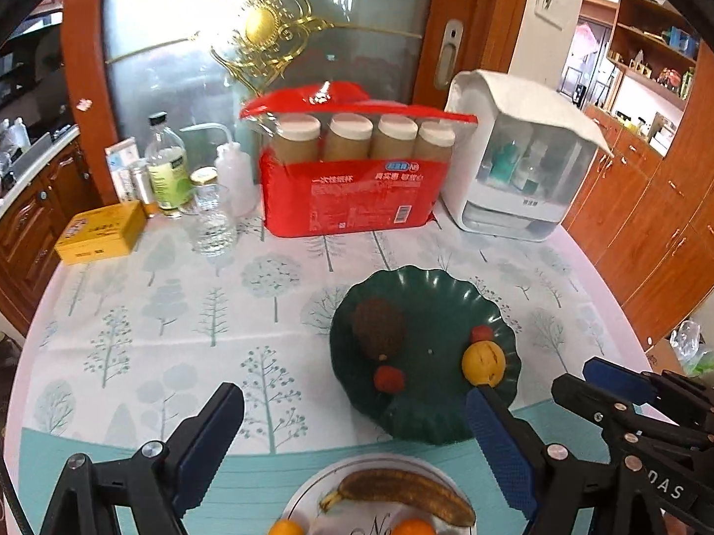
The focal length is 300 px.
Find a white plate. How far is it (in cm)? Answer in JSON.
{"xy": [304, 494], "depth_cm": 25.5}
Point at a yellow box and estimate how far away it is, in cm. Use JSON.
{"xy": [101, 232], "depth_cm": 38.1}
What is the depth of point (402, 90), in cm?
49.1
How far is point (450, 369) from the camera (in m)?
0.35
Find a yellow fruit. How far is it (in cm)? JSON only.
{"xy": [484, 363], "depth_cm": 30.8}
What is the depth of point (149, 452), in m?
0.07
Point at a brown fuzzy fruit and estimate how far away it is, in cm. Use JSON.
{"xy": [378, 325], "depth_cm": 32.0}
